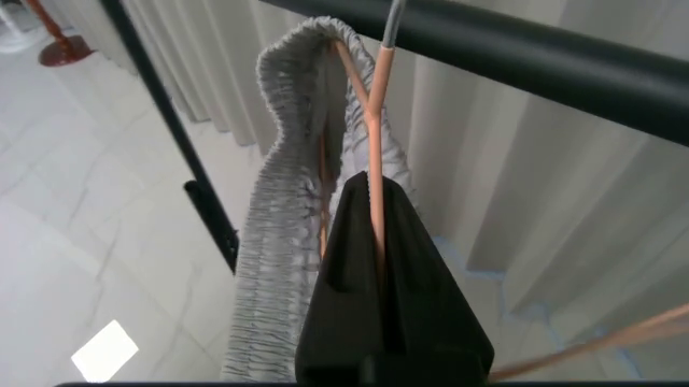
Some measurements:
From the camera's viewpoint, is pixel (202, 282) closer in than pixel (144, 176)?
yes

From the camera's viewpoint, is pixel (81, 183) closer in than pixel (41, 338)?
no

From the camera's viewpoint, is pixel (117, 319) closer in than pixel (279, 24)?
no

